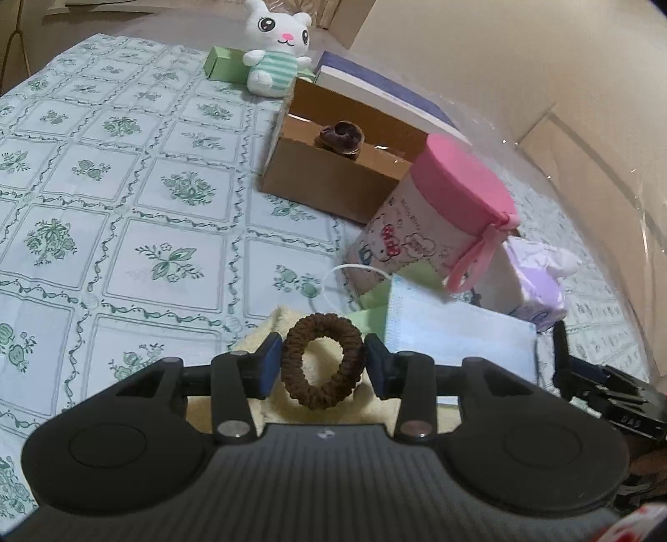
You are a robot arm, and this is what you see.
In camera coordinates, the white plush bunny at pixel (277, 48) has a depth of 40 cm.
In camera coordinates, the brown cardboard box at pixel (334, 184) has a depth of 29 cm.
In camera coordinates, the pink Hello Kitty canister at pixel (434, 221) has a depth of 21 cm.
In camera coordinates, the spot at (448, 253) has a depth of 22 cm.
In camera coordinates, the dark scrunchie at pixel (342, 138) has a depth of 38 cm.
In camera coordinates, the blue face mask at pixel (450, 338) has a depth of 22 cm.
